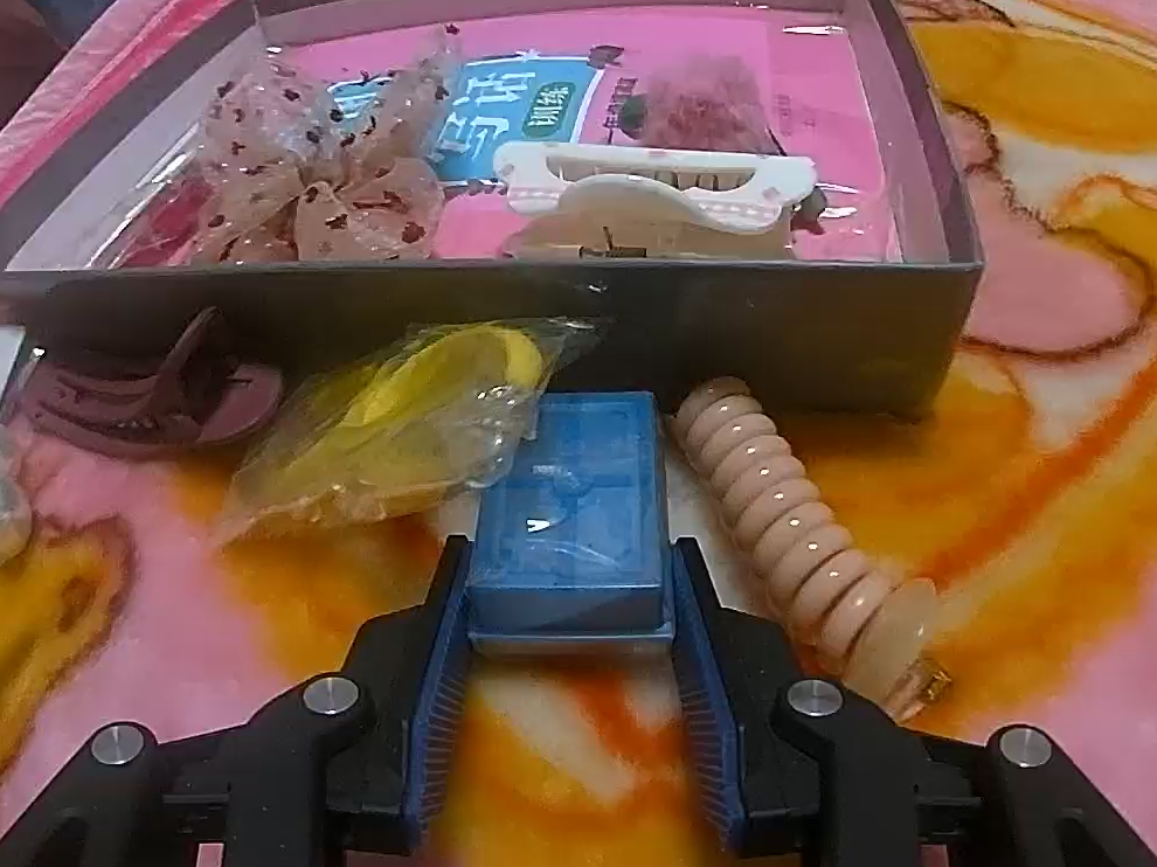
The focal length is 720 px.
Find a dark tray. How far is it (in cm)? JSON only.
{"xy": [462, 314], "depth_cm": 13.6}
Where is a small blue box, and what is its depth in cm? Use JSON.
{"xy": [569, 514], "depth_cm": 11.2}
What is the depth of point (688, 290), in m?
0.12
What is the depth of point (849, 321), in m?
0.12
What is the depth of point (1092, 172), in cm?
18.2
